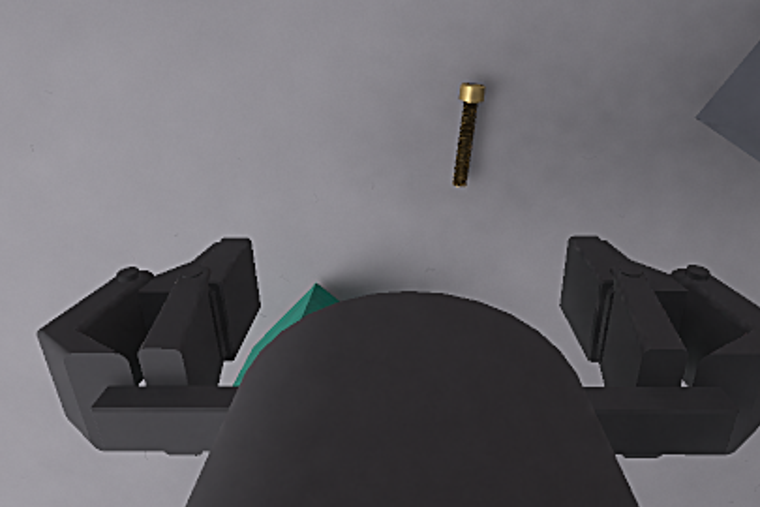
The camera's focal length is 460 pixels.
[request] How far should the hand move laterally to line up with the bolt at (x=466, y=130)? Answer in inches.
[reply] 0.9 inches to the right.
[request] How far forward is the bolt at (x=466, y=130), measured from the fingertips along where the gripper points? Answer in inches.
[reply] 2.3 inches.
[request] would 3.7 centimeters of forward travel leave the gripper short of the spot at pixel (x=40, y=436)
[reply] Yes.
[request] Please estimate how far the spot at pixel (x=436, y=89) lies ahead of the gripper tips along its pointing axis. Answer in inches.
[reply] 2.6 inches.
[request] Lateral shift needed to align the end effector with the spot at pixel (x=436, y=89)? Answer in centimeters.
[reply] 1.0 centimeters to the right.
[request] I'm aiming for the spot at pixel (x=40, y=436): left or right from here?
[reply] Left.
